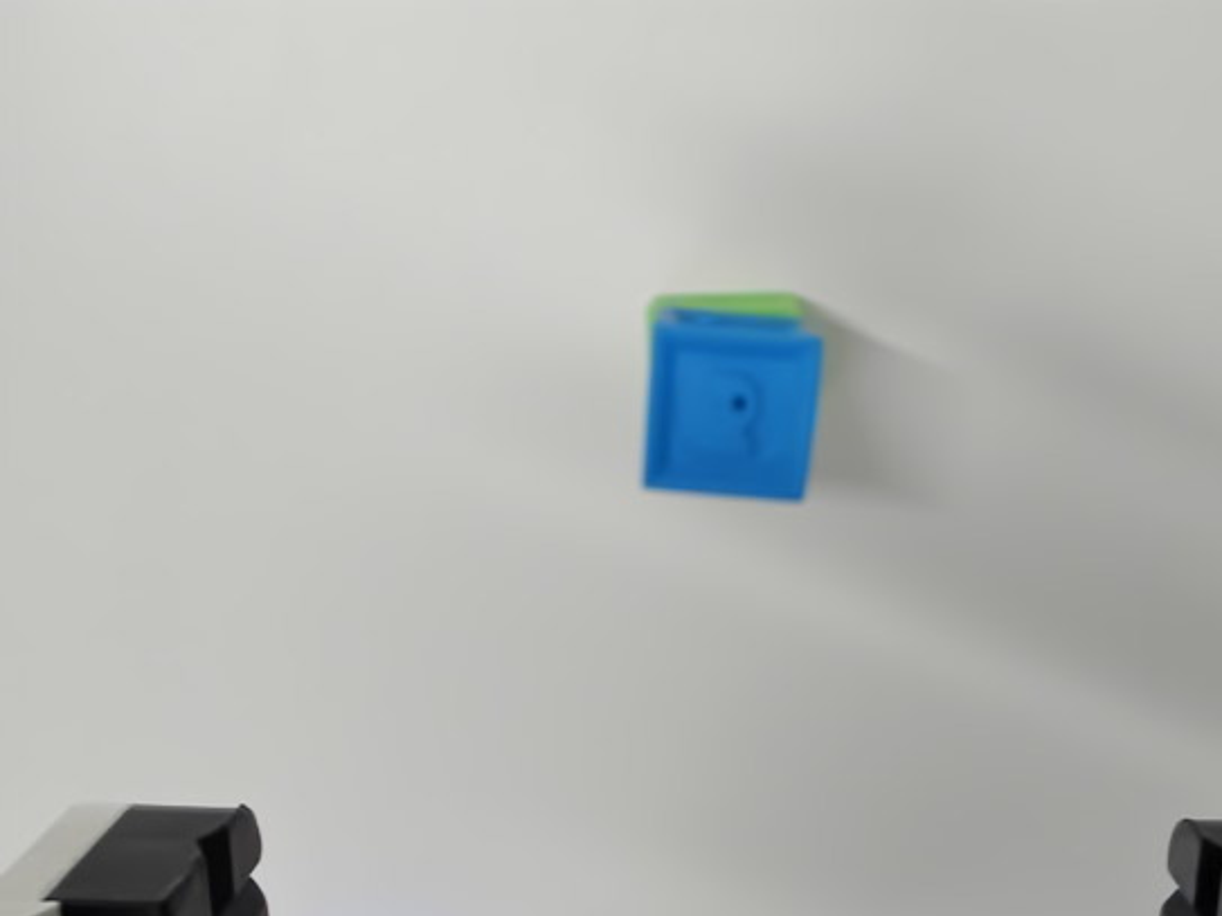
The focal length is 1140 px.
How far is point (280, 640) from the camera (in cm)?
49.1
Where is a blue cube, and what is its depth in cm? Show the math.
Pixel: (732, 376)
Opposite edges: (652, 396), (815, 409)
Size in the image = √((815 - 652)² + (409 - 396)²) = 164 px
True size ≈ 5.2 cm
Distance = focal length × true size / size in the image = 1140 × 5.2 / 164 = 36.1 cm
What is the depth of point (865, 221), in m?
0.443
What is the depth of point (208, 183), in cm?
43.9
